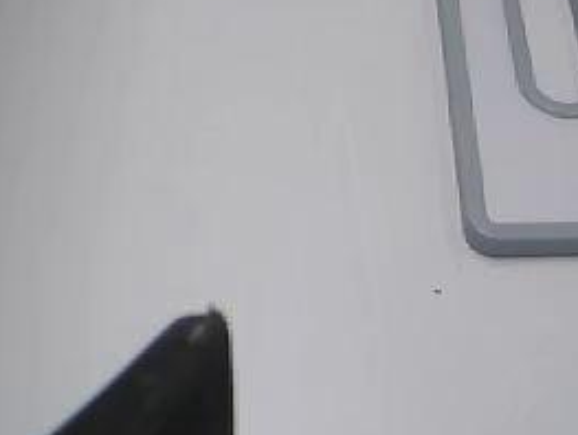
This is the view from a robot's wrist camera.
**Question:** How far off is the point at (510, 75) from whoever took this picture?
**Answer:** Close to 16.9 in.

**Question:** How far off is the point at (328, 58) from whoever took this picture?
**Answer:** Close to 17.4 in.

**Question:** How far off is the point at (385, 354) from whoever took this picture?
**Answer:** Close to 14.5 in.

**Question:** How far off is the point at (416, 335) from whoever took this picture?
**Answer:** Close to 14.6 in.

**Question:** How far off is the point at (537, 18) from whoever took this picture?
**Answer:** Close to 17.7 in.

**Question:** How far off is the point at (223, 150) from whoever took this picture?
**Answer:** Close to 16.4 in.

